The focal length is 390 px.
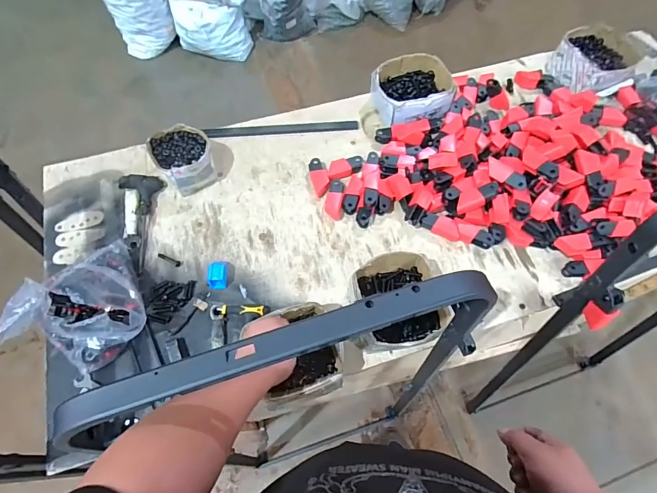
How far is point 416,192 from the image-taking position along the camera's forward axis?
2.538ft

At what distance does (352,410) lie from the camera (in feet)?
4.214

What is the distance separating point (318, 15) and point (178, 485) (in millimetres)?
2674

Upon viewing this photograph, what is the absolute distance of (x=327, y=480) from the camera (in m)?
0.320

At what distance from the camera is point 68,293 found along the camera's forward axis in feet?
1.972

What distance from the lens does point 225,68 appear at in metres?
2.193

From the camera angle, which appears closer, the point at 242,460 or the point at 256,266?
the point at 256,266

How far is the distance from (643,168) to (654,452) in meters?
1.042

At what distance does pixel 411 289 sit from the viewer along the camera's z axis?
39.0 cm

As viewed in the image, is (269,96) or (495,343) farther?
(269,96)

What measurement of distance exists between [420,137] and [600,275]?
17.57 inches

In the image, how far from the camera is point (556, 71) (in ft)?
3.305

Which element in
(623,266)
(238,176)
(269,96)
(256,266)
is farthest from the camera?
(269,96)

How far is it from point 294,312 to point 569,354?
1.251 meters

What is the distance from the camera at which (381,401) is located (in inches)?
50.76

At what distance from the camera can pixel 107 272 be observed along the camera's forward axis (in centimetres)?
67.2

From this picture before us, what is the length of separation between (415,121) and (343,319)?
2.069 feet

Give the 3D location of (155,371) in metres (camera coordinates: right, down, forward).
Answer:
(-0.160, 0.116, 0.357)

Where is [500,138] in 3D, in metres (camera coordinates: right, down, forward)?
(0.379, -0.238, 0.852)

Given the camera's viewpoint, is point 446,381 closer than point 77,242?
No

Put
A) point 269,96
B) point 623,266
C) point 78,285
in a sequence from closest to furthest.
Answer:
point 623,266
point 78,285
point 269,96

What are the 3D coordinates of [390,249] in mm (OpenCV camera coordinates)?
(122, 6, 765)

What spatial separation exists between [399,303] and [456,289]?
0.067 metres
